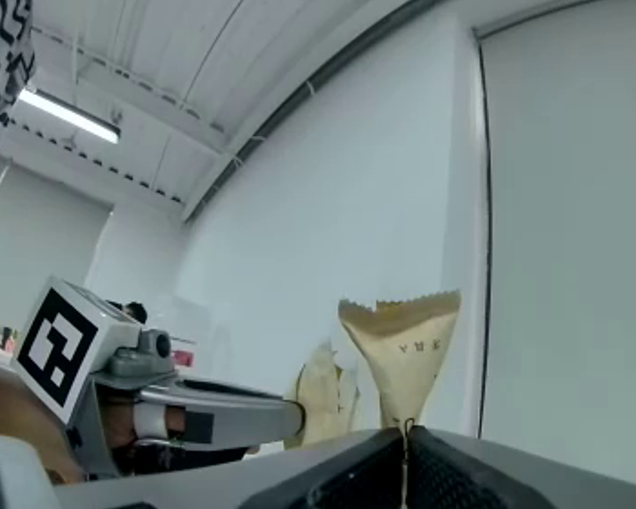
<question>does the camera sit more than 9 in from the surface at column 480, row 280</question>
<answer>yes</answer>
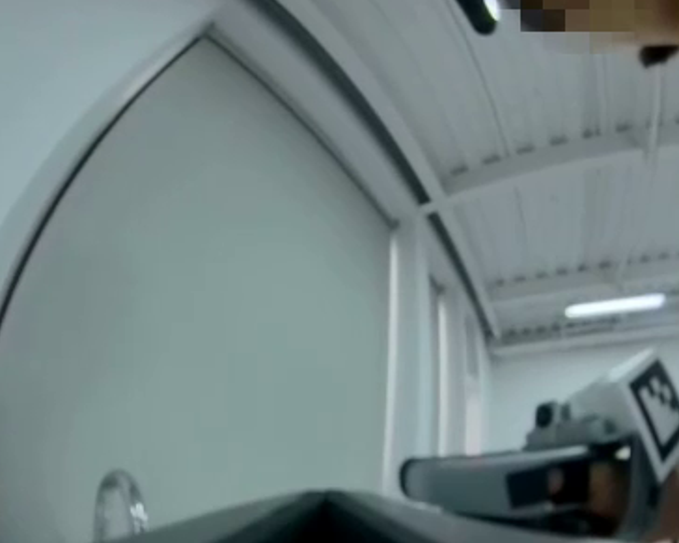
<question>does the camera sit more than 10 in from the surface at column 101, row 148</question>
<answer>yes</answer>
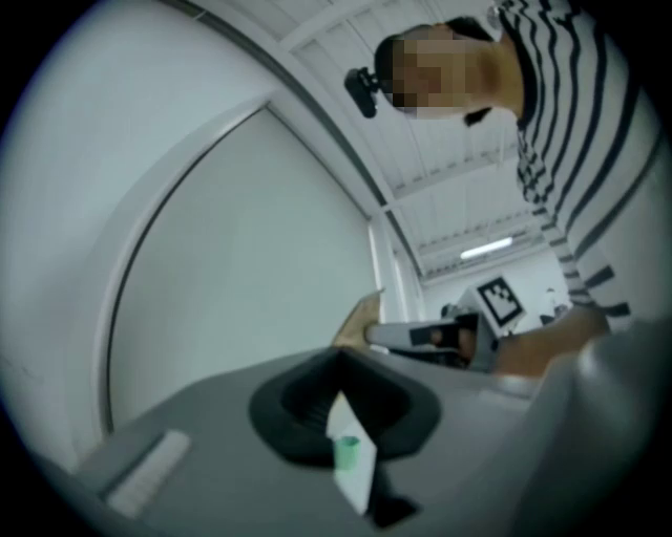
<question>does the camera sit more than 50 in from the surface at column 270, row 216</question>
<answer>no</answer>
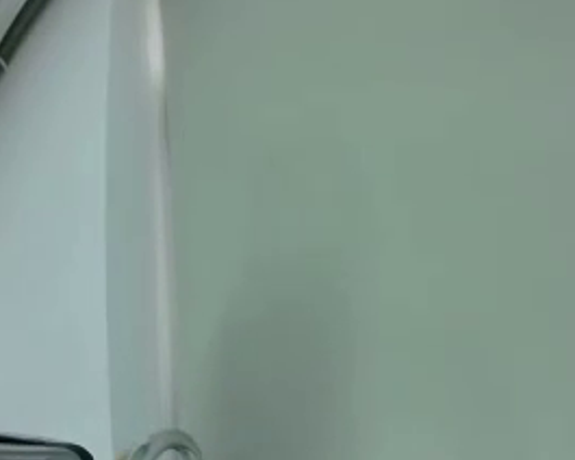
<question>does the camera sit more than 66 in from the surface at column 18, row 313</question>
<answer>no</answer>
